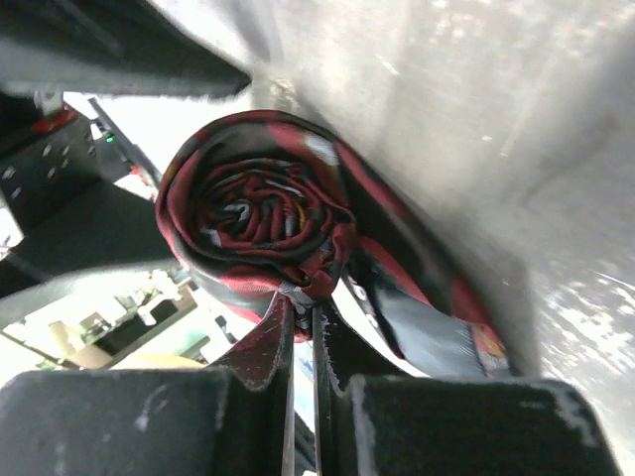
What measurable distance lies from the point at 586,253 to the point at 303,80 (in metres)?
0.091

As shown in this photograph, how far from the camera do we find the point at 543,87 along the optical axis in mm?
67

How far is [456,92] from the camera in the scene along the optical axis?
0.265 feet

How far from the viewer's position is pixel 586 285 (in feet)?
0.271

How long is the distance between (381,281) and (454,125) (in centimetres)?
6.2

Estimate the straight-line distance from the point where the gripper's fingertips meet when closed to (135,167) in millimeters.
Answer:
473

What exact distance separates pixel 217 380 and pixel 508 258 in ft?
0.277

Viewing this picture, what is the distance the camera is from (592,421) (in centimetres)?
3.3

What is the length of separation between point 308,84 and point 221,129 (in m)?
0.032

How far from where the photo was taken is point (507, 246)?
0.094m

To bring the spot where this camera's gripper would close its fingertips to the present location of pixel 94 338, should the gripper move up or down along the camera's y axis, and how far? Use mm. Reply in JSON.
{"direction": "down", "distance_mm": 842}

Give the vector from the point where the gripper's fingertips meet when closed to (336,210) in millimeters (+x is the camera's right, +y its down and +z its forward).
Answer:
(10, -30, -21)

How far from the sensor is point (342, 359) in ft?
0.265

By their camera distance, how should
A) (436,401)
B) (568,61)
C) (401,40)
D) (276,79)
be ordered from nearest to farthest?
(436,401) < (568,61) < (401,40) < (276,79)

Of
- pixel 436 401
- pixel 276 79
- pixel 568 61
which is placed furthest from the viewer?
pixel 276 79

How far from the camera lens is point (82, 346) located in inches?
133.60

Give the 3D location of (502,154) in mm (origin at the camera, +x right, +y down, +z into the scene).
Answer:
(39, -18, 81)

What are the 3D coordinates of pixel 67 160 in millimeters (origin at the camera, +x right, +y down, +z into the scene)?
(-114, -37, 176)

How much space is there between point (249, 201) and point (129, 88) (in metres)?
0.048

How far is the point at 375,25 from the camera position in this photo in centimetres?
8.7

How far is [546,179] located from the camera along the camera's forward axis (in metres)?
0.076

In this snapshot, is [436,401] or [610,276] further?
[610,276]

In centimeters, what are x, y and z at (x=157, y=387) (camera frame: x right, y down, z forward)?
(-1.4, 1.3, 3.3)

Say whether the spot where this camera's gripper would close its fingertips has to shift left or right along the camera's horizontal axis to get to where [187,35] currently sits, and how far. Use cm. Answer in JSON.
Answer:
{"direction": "left", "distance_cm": 3.8}

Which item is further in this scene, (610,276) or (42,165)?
(42,165)

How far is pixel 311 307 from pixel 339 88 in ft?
0.214

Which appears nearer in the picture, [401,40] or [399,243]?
[401,40]
